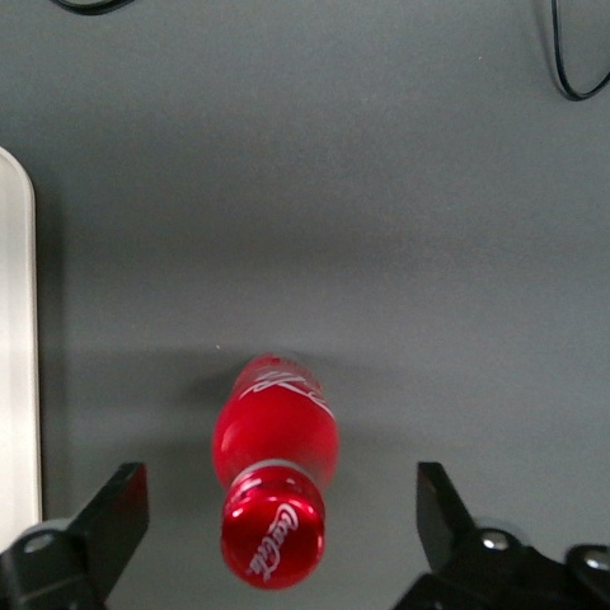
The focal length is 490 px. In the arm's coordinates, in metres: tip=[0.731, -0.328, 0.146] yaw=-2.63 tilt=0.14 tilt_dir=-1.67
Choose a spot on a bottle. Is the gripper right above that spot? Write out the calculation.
Bottle: at (275, 439)
Where the gripper would land: (276, 473)
Error right in the picture ~ 0.000 m
Error up in the picture ~ 0.009 m
Picture right, in the arm's axes = (cos(yaw), sin(yaw)) = (cos(-2.63), sin(-2.63)) = (-0.872, -0.490)
Picture up, in the arm's axes = (-sin(yaw), cos(yaw)) = (0.490, -0.872)
Move = error right * picture right + error up * picture up = 0.000 * (-0.872, -0.490) + 0.009 * (0.490, -0.872) = (0.004, -0.008) m
New position = tip + move = (0.731, -0.328) + (0.004, -0.008) = (0.735, -0.336) m
Distance to move = sqrt(0.004**2 + (-0.008)**2) = 0.009 m
Lined up (within 0.02 m)? 0.009 < 0.02, so yes
